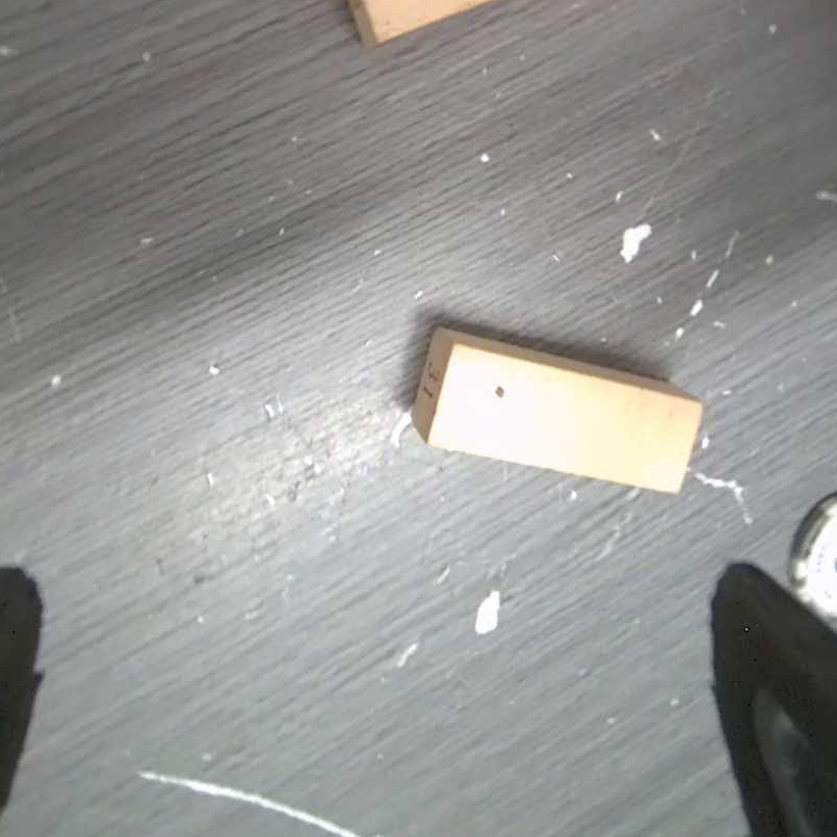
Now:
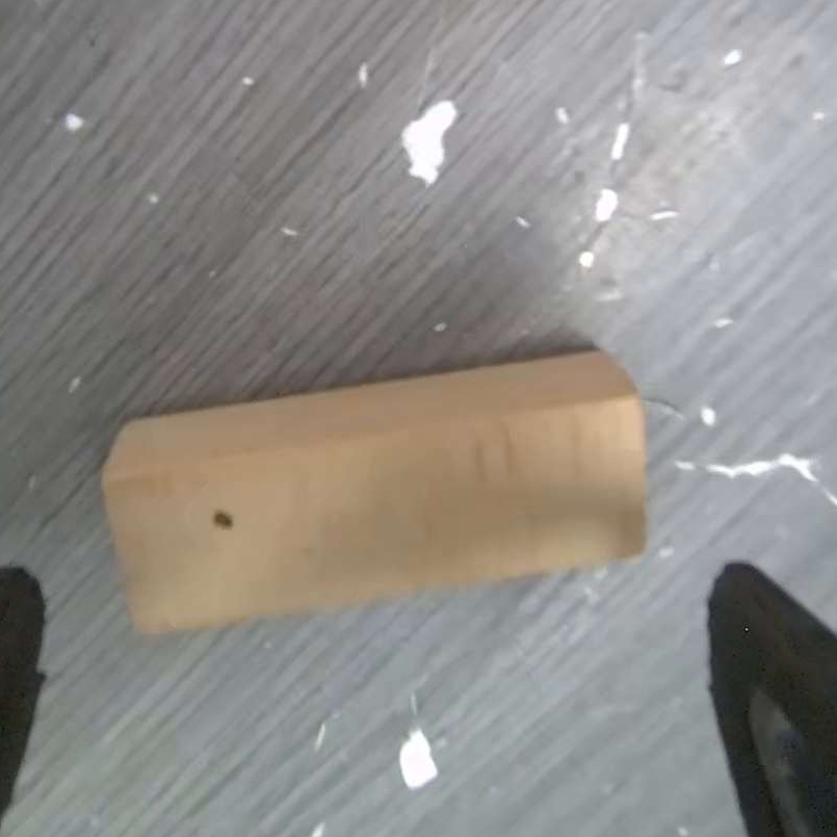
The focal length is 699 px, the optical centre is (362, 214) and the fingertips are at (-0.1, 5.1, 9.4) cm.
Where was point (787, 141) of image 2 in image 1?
[778, 310]
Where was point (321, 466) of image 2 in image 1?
[553, 381]
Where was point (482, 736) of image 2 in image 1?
[529, 609]
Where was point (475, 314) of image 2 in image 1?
[621, 339]
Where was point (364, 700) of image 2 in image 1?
[476, 558]
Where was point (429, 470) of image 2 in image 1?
[601, 406]
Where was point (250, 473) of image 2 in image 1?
[521, 371]
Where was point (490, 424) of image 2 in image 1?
[637, 392]
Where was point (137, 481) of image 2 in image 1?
[467, 352]
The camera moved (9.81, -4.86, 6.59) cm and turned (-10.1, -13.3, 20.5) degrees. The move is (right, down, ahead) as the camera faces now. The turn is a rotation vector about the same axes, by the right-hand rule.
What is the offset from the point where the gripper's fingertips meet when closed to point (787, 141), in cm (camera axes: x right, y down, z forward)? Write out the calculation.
Match in image 1: (778, 310)
Lens distortion: small
Corrected for the turn = (778, 310) rotated by (10.1, 13.3, -20.5) degrees = (1028, -22)
Parallax in x = 1028 - 787 = 241 px
Pixels from centre = 1028 - 362 = 666 px
Depth = (focal length * move right - pixels from centre * move ahead) / parallax = (699 * 9.81 - 666 * 6.59) / 241 = (6857.19 - 4388.94) / 241 = 2468.25 / 241 = 10.2 cm
Right of the camera = (x - centre x) * depth / focal length = (787 - 362) * 10.2 / 699 = 6.2 cm
Down from the camera = (y - centre y) * depth / focal length = (141 - 214) * 10.2 / 699 = -1.1 cm
Offset = (right, down, depth) - fingertips = (6.2, -1.1, 10.2) - (-0.1, 5.1, 9.4) = (6.3, -6.2, 0.8) cm
Would closing now pinch that exact spot? no
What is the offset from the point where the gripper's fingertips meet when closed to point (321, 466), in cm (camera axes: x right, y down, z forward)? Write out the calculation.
Match in image 1: (553, 381)
Lens distortion: small
Corrected for the turn = (553, 381) rotated by (10.1, 13.3, -20.5) degrees = (764, 154)
Parallax in x = 764 - 321 = 443 px
Pixels from centre = 764 - 362 = 402 px
Depth = (focal length * move right - pixels from centre * move ahead) / parallax = (699 * 9.81 - 402 * 6.59) / 443 = (6857.19 - 2649.18) / 443 = 4208.01 / 443 = 9.5 cm
Right of the camera ≈ -0.6 cm
Down from the camera ≈ 3.2 cm
Offset = (right, down, depth) - fingertips = (-0.6, 3.2, 9.5) - (-0.1, 5.1, 9.4) = (-0.5, -1.9, 0.1) cm
Would closing now pinch that exact spot? maybe
